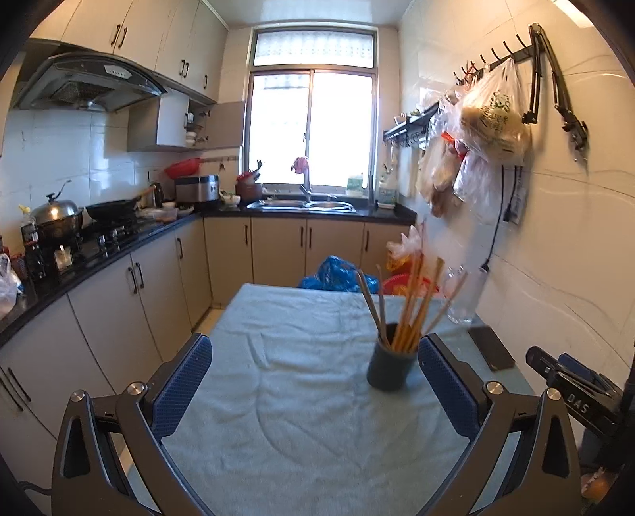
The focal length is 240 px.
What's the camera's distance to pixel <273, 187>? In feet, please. 6.8
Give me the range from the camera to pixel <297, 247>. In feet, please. 5.2
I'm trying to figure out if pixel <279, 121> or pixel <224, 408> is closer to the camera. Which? pixel <224, 408>
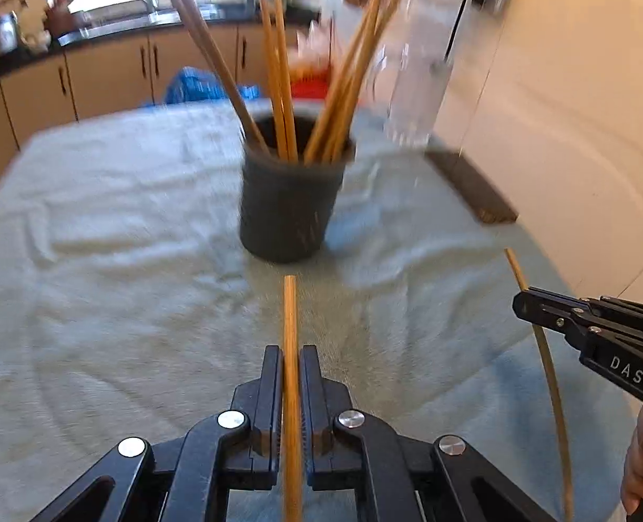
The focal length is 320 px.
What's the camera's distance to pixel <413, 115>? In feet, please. 1.5
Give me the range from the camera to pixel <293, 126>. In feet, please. 0.8
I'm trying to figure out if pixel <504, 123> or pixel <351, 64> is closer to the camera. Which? pixel <351, 64>
